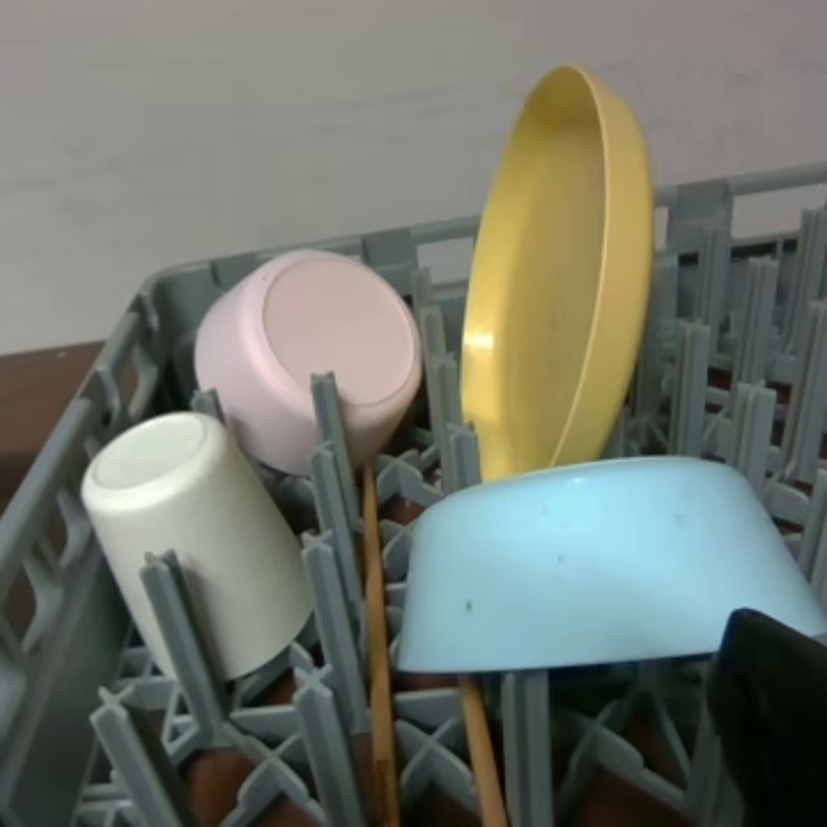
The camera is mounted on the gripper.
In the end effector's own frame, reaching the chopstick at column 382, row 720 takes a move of 0.6 in to the right, 5.2 in down and 4.6 in forward.
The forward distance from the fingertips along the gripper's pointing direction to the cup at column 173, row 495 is 5.7 in.
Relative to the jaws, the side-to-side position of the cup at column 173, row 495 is 2.1 in to the left.
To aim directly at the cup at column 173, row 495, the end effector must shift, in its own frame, down.
